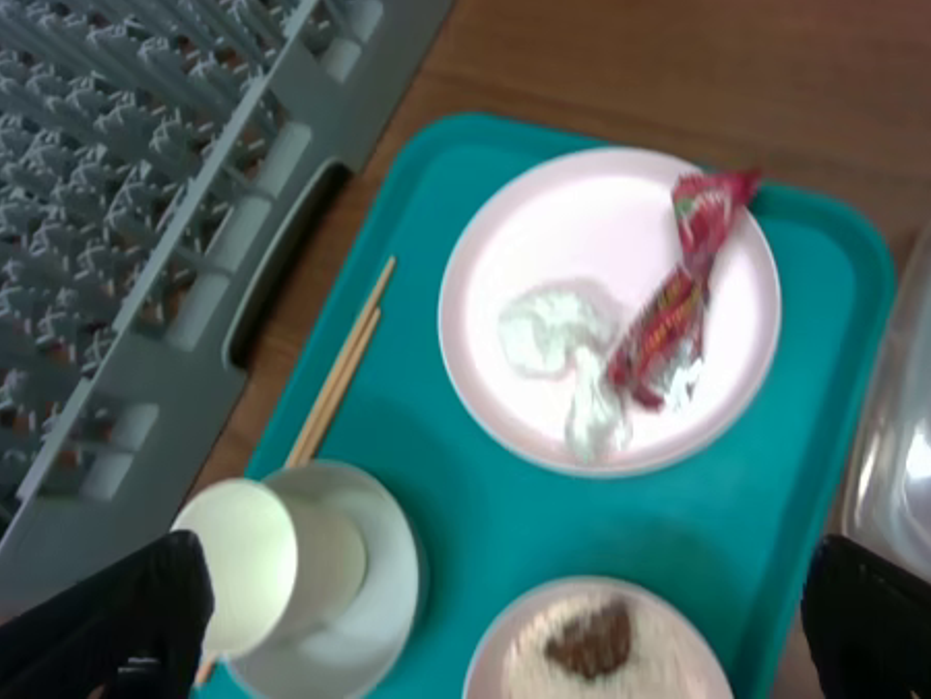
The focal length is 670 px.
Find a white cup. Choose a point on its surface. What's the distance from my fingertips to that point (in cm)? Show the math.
Where the fingertips would meet: pixel (501, 570), depth ≈ 9.5 cm
White cup: pixel (286, 555), depth ≈ 29.8 cm
Forward = object depth − fingertip depth = 29.8 − 9.5 = 20.3 cm
Right of the fingertips ≈ -9.6 cm
Down from the fingertips ≈ 6.8 cm
Straight-line distance = √(forward² + right² + down²) = √(20.3² + (-9.6)² + 6.8²) = 23.5 cm
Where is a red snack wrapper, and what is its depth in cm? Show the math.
Location: (708, 195)
Edges: (637, 402), (724, 174)
Span in pixels = √((724 − 637)² + (402 − 174)²) = 244 px
Real span ≈ 12.6 cm
Distance from the camera = focal length × real span ÷ span in pixels = 670 × 12.6 ÷ 244 = 34.6 cm
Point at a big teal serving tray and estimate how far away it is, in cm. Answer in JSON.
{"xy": [700, 530], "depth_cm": 33.8}
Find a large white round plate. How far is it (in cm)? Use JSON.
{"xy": [576, 224], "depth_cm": 39.3}
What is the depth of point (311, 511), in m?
0.330
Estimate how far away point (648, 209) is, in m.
0.383
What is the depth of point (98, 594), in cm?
7.3
